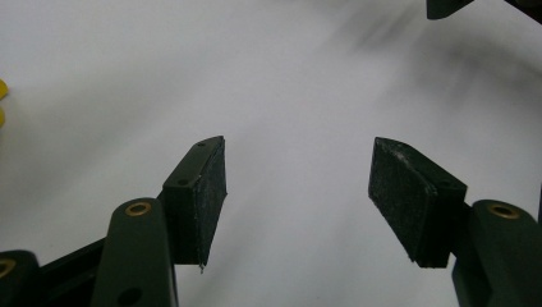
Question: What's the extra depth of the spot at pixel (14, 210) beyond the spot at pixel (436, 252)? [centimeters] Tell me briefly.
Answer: Close to 5.9 cm.

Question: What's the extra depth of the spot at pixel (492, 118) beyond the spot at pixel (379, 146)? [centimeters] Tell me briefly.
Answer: Close to 16.3 cm.

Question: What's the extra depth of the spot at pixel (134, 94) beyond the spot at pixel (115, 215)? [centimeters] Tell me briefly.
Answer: Close to 11.3 cm.

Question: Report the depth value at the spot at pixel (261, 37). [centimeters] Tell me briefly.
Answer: The camera is 23.1 cm from the spot at pixel (261, 37).

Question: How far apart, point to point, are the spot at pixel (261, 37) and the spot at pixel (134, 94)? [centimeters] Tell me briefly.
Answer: Straight line: 11.1 cm.

